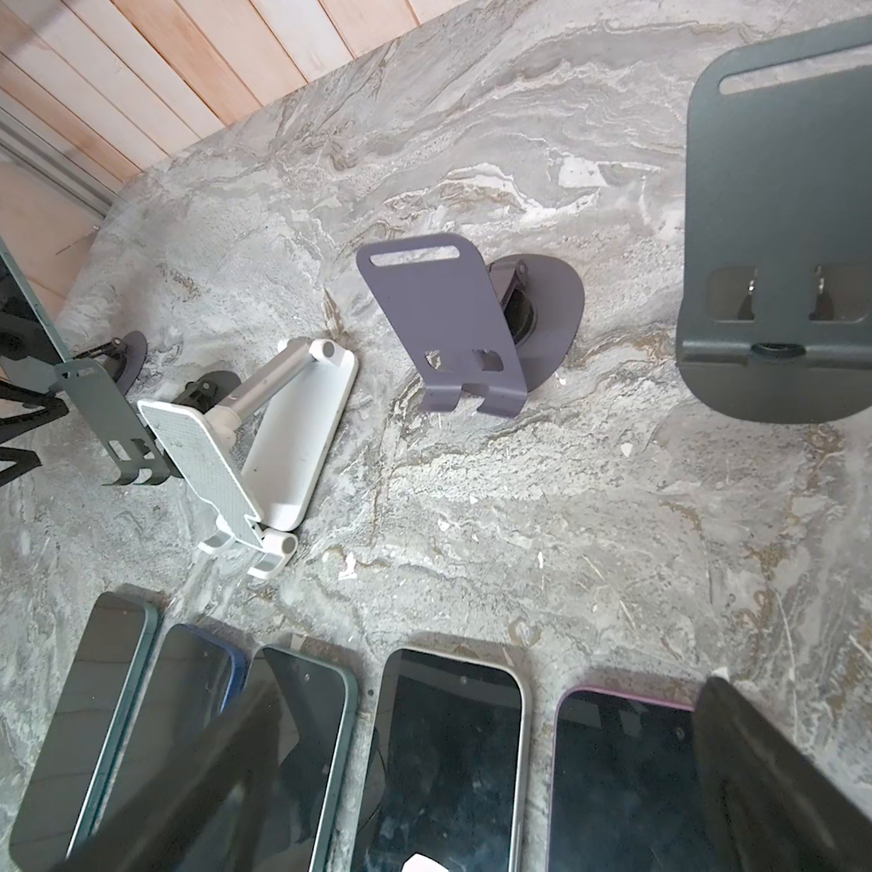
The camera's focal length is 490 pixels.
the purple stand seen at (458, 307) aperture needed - 94mm
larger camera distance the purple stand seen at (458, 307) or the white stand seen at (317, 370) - the white stand
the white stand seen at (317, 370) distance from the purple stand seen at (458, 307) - 150mm
